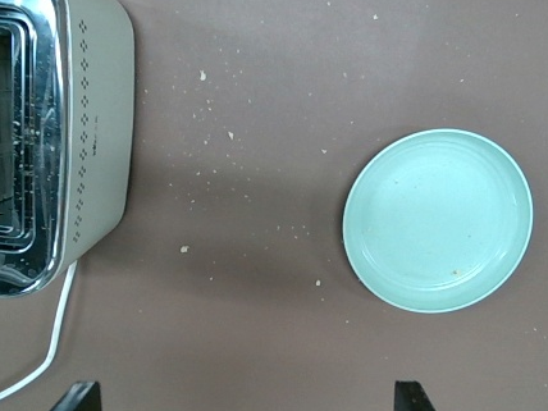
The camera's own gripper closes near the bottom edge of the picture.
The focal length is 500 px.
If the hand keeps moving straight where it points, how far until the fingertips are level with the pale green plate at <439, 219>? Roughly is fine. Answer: I'd say 37 centimeters.
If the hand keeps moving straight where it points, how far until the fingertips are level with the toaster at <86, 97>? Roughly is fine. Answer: I'd say 21 centimeters.
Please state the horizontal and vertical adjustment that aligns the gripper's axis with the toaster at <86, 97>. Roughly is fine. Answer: Go 13 centimeters to the left and 12 centimeters up.
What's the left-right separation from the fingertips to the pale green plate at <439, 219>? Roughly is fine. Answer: Roughly 18 centimeters to the right.
